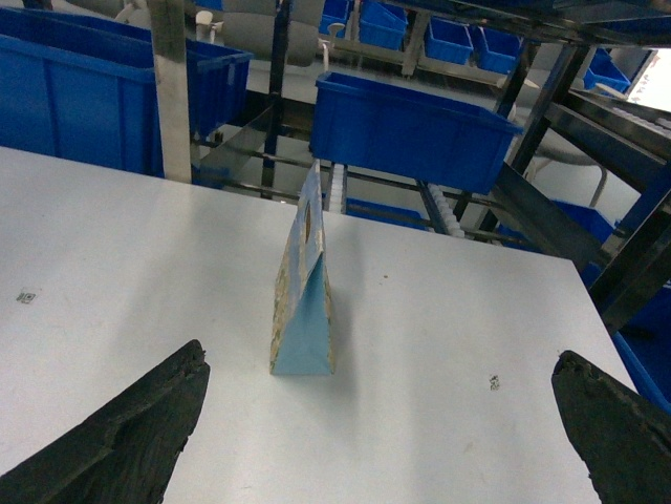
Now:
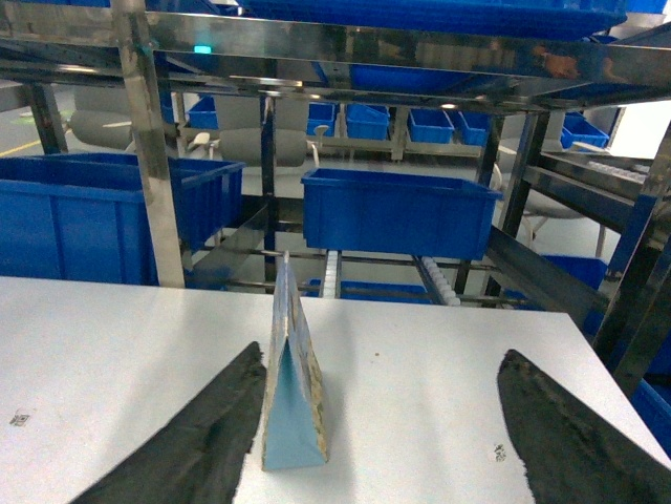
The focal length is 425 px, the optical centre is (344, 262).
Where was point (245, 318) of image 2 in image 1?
[254, 223]
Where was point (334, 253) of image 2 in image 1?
[341, 167]
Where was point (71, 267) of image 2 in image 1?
[66, 144]
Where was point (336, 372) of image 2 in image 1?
[344, 288]
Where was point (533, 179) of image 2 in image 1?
[554, 117]
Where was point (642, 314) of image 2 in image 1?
[640, 270]
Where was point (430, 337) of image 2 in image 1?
[438, 266]
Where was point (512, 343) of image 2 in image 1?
[516, 283]
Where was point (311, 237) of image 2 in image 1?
[319, 147]
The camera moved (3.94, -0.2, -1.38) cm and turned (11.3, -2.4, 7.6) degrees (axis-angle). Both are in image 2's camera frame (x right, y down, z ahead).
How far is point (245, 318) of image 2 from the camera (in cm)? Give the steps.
Match in image 1: (254, 223)
Lens distortion: small
With the camera's turn undone = (254, 223) rotated by (-11.3, 2.4, -7.6) degrees = (273, 318)
Parallax in x = 273 - 245 = 28 px
Pixels from centre = 273 - 344 = -71 px
Depth = (focal length × move right - pixels from centre × move ahead) / parallax = (425 × 3.94 - (-71) × (-1.38)) / 28 = (1674.5 - 97.98) / 28 = 1576.52 / 28 = 56.3 cm
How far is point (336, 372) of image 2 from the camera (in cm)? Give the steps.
Match in image 1: (344, 288)
Lens distortion: small
With the camera's turn undone = (344, 288) rotated by (-11.3, 2.4, -7.6) degrees = (371, 373)
Parallax in x = 371 - 336 = 35 px
Pixels from centre = 371 - 344 = 27 px
Depth = (focal length × move right - pixels from centre × move ahead) / parallax = (425 × 3.94 - 27 × (-1.38)) / 35 = (1674.5 - (-37.26)) / 35 = 1711.76 / 35 = 48.9 cm
